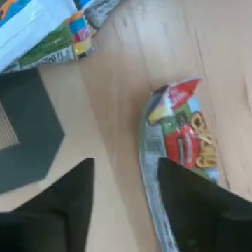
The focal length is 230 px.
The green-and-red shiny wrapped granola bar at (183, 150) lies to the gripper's right.
